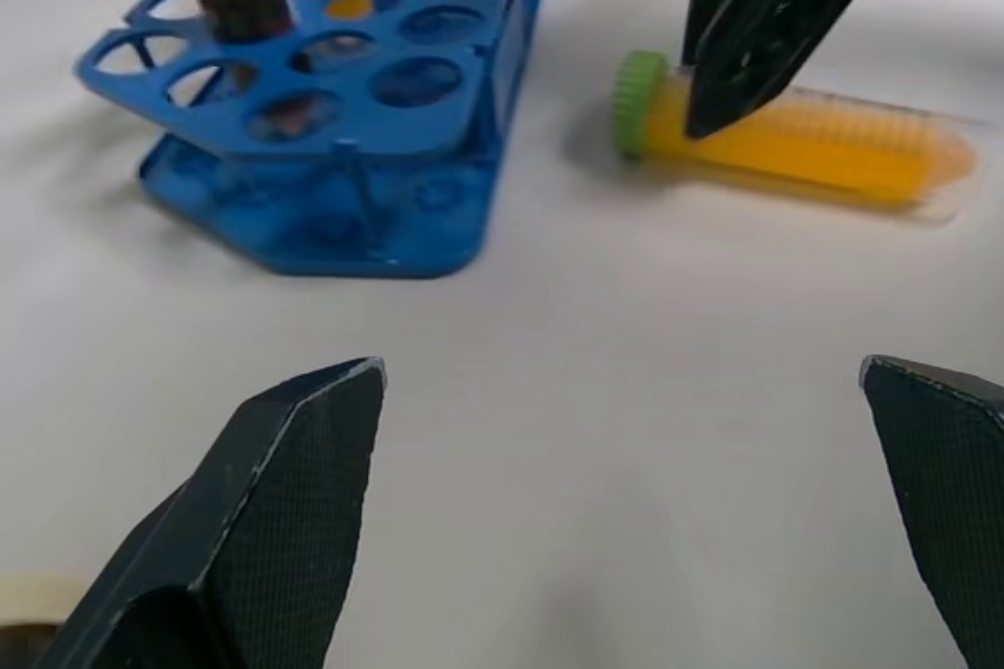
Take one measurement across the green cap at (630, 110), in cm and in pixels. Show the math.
Physical span ≈ 3.4 cm
Edge pixels: (619, 150), (648, 51)
Span in the image = √((648 - 619)² + (150 - 51)²) = 103 px
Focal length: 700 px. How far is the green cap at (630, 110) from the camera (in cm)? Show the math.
Depth = focal length · physical span / span in the image = 700 · 3.4 / 103 = 23.1 cm
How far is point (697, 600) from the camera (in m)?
0.138
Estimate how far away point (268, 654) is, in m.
0.064
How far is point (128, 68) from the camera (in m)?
0.250
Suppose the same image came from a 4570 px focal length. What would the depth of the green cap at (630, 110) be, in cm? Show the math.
Depth = focal length · physical span / span in the image = 4570 · 3.4 / 103 = 150.9 cm
